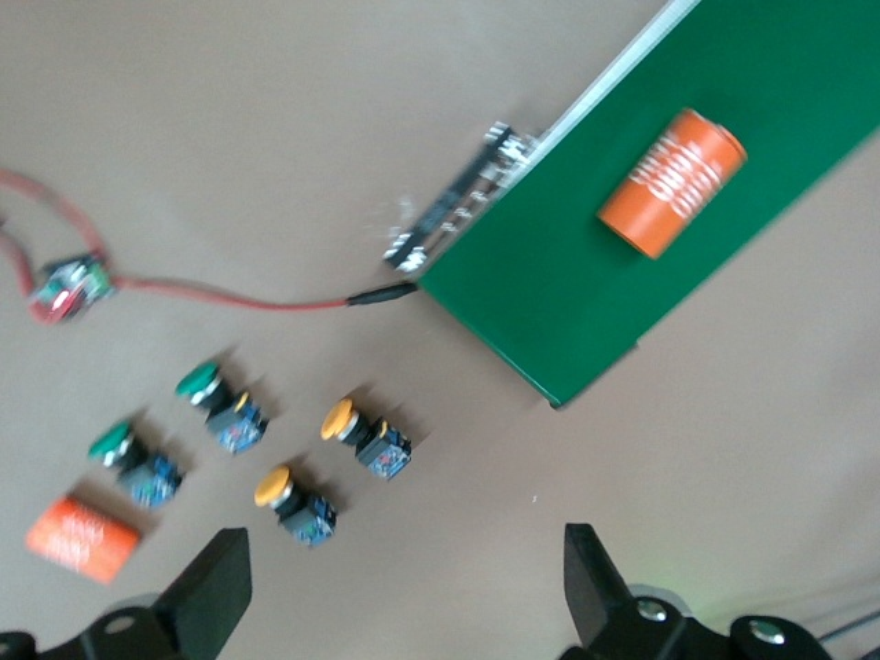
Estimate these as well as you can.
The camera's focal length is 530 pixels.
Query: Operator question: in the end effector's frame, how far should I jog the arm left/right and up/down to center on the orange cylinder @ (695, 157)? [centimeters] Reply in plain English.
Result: Aligning the claw with the orange cylinder @ (695, 157) in the end effector's frame takes 16.2 cm right and 15.6 cm up.
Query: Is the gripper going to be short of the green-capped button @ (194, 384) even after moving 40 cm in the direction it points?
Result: no
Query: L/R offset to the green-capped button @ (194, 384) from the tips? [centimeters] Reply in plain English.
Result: The left-right offset of the green-capped button @ (194, 384) with respect to the end effector is 19.8 cm left.
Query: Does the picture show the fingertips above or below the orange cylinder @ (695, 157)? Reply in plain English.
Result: The fingertips appear below the orange cylinder @ (695, 157) in the picture.
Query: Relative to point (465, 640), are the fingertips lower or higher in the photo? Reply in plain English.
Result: The fingertips are higher in the photo.
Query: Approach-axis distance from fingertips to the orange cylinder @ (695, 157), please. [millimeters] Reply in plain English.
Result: In the gripper's forward direction, the gap from the tips to the orange cylinder @ (695, 157) measures 172 mm.
